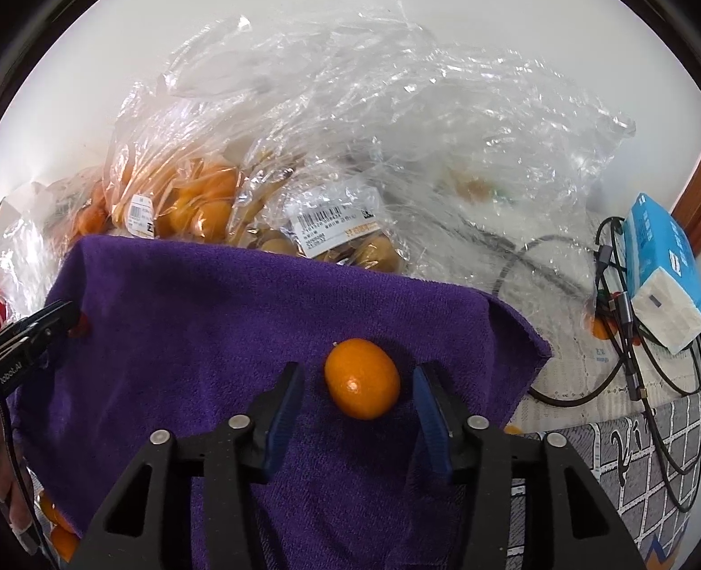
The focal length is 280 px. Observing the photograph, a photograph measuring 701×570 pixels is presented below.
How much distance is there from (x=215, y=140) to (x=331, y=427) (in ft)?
0.734

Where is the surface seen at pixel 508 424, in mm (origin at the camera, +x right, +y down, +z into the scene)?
(82, 72, 113)

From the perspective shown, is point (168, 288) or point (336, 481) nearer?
point (336, 481)

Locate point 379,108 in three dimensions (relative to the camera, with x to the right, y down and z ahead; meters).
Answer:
(0.017, -0.112, 0.148)

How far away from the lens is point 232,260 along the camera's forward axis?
0.137m

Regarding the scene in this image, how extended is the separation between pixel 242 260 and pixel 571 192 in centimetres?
22.0

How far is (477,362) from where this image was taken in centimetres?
10.4

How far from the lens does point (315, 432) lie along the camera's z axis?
11.6 cm

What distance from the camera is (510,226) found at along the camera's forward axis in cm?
17.0

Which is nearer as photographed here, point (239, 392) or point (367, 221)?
point (239, 392)

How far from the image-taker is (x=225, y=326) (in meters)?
0.147

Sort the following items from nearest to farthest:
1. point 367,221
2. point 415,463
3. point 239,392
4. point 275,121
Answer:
point 415,463 < point 239,392 < point 367,221 < point 275,121

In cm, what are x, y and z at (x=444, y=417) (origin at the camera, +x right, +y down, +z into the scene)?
(2.7, 3.7, 6.9)

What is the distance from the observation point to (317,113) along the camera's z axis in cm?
16.2

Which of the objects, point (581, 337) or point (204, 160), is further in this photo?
point (204, 160)

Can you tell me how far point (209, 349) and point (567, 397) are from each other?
21.2 cm

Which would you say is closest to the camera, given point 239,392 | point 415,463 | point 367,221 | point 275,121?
point 415,463

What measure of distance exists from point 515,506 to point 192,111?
34.6 cm

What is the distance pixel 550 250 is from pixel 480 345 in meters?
0.117

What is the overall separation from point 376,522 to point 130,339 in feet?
0.612

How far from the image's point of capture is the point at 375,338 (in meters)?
0.128

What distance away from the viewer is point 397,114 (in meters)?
0.146

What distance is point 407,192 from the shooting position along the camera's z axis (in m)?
0.152
